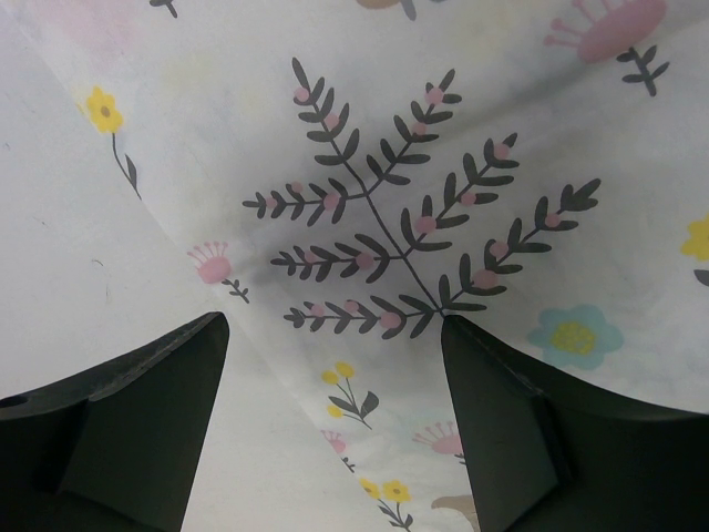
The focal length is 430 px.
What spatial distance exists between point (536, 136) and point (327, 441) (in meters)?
0.153

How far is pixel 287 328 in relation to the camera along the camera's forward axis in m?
0.170

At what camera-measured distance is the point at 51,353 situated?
0.226 metres

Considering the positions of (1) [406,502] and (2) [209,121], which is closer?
(2) [209,121]

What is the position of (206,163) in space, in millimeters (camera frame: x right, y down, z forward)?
(-48, -36, 144)

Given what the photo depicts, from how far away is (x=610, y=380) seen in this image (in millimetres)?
141

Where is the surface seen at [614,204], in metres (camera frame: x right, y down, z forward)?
(0.071, -0.018, 0.116)

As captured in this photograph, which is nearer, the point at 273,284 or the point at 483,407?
the point at 483,407

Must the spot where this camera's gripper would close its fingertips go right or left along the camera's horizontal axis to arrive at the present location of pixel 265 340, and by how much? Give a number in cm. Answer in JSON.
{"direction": "left", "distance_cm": 2.9}

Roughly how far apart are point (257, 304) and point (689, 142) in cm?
14.2

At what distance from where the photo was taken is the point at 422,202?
0.129 metres

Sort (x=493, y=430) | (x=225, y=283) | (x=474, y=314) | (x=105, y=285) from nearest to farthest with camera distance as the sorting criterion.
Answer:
1. (x=493, y=430)
2. (x=474, y=314)
3. (x=225, y=283)
4. (x=105, y=285)

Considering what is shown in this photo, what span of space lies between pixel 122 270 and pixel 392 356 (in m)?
0.118

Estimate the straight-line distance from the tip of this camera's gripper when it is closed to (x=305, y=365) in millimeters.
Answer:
37

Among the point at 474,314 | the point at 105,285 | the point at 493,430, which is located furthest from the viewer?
the point at 105,285

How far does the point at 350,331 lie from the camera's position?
161mm

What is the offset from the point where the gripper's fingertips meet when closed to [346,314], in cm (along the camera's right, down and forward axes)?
(0.4, -0.2, 0.8)

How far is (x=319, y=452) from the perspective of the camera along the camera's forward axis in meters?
0.203

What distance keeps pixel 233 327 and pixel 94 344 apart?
0.085 metres

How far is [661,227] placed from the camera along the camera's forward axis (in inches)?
4.53

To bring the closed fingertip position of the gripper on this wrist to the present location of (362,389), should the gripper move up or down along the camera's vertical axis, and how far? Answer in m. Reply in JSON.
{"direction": "down", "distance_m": 0.030}

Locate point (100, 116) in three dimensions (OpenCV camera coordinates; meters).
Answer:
(-0.086, -0.054, 0.147)

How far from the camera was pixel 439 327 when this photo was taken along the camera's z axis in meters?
0.150

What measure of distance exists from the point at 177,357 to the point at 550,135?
11.1 cm

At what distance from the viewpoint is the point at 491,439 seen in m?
0.100

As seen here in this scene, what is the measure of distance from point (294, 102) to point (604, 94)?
0.081m

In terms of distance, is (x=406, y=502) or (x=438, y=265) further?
(x=406, y=502)
